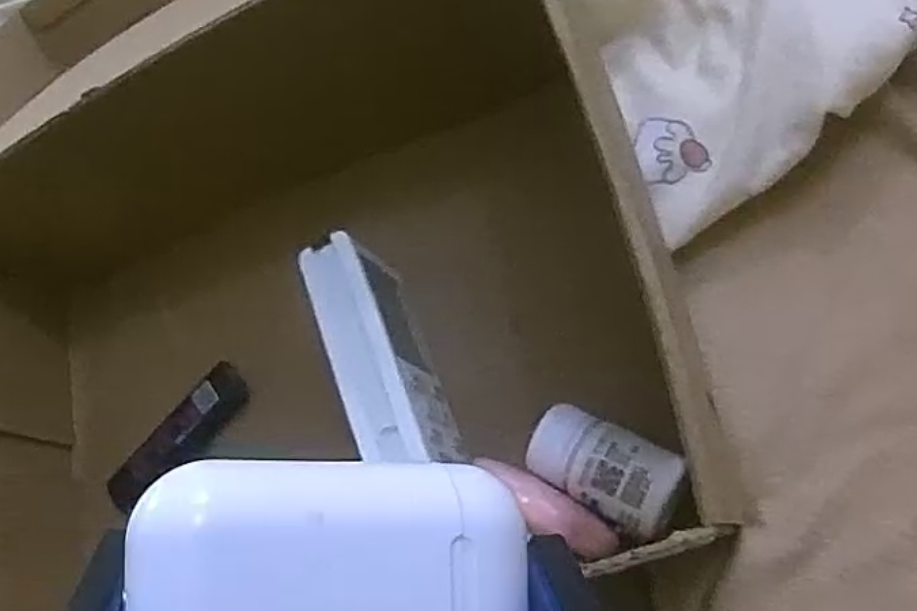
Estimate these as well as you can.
- Sorting the image centre and the small white bottle at x=602, y=469 by x descending, which comes first, the centre or the object?
= the object
- If the black stick at x=182, y=432 and the small white bottle at x=602, y=469 got mixed up and traded places, where would the black stick at x=182, y=432 sit relative to the small white bottle at x=602, y=469 afterward, left or right?
= right
